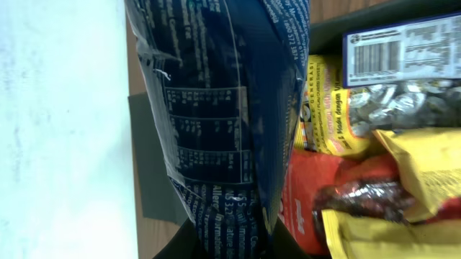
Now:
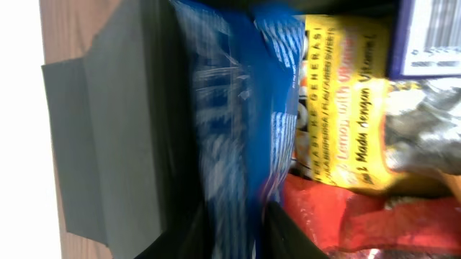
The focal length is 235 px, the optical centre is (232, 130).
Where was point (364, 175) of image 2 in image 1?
[344, 143]
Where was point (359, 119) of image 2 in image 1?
[336, 110]
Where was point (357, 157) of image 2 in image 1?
[337, 131]
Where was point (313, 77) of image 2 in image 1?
[311, 90]
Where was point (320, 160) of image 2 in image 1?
[319, 137]
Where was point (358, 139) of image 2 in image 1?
[337, 121]
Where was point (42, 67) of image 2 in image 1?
[128, 98]
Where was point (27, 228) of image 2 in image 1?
[116, 214]
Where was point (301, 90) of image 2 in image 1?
[305, 97]
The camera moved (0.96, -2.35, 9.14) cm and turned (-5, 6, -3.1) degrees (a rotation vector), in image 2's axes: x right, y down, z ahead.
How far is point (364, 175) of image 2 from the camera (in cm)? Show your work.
Same point in image 1: (344, 143)
Lens distortion: small
With the camera's turn undone = (344, 143) rotated by (5, -6, 3.1) degrees = (315, 127)
Parallax in x = 315 - 364 = -49 px
Pixels from centre = 315 - 232 = 83 px
Depth = (focal length × move right - pixels from centre × move ahead) / parallax = (235 × 0.96 - 83 × 9.14) / (-49) = (225.6 - 758.62) / (-49) = -533.02 / (-49) = 10.9 cm
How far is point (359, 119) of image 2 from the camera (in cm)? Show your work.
Same point in image 1: (336, 110)
Lens distortion: small
With the camera's turn undone = (336, 110) rotated by (5, -6, 3.1) degrees = (310, 95)
Parallax in x = 310 - 359 = -49 px
Pixels from centre = 310 - 232 = 78 px
Depth = (focal length × move right - pixels from centre × move ahead) / parallax = (235 × 0.96 - 78 × 9.14) / (-49) = (225.6 - 712.92) / (-49) = -487.32 / (-49) = 9.9 cm
